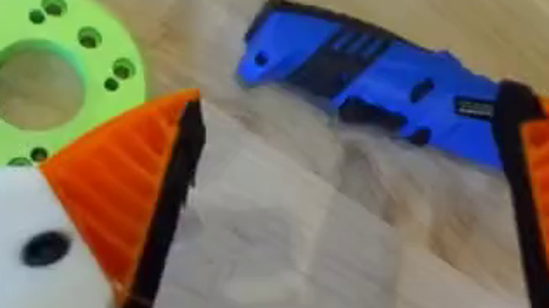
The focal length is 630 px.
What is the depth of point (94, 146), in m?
0.159
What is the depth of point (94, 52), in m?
0.265
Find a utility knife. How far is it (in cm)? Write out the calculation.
Pixel: (376, 96)
Edges: (367, 124), (398, 36)
Size in pixels = sqrt((398 - 367)**2 + (124 - 36)**2) = 93 px
Physical size ~ 4.6 cm
Distance = focal length * physical size / size in pixels = 630 * 4.6 / 93 = 31.2 cm
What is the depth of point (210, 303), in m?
0.286
